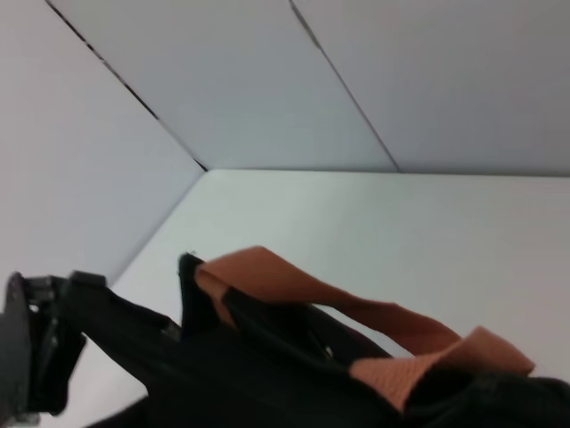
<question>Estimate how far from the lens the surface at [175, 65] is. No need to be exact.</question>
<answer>It's roughly 68 cm from the lens.</answer>
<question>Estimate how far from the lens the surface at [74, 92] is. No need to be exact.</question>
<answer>It's roughly 77 cm from the lens.</answer>
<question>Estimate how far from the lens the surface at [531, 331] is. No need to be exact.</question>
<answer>It's roughly 38 cm from the lens.</answer>
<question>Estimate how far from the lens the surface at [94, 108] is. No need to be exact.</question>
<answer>It's roughly 79 cm from the lens.</answer>
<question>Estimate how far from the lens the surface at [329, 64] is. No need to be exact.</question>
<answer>It's roughly 51 cm from the lens.</answer>
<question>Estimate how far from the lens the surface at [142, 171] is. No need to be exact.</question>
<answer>It's roughly 85 cm from the lens.</answer>
